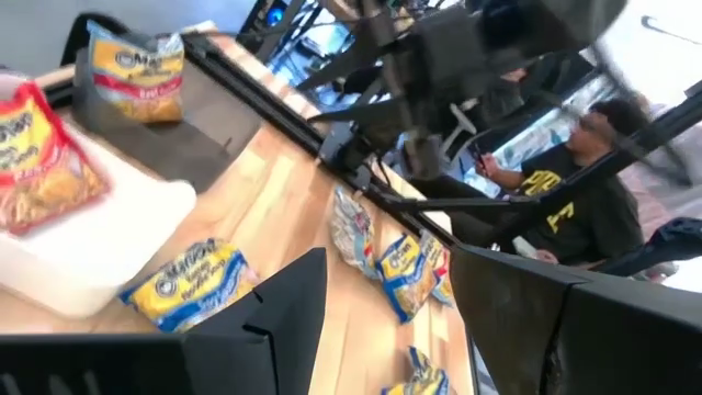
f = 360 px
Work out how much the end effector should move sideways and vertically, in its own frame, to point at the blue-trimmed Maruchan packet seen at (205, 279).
You'd move 16.5 cm left and 14.6 cm down.
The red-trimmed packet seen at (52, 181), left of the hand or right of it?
I'm going with left.
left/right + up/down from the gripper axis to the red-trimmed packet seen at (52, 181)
Move the gripper 27.6 cm left and 3.3 cm down.
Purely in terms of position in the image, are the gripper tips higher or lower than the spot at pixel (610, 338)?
In the image, the gripper tips appear higher than the spot at pixel (610, 338).
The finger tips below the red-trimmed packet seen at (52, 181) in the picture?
Yes.
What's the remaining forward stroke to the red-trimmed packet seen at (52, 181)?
Roughly 19.8 cm ahead of the tips.
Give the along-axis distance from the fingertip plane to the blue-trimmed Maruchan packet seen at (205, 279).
Estimated 22.0 cm.
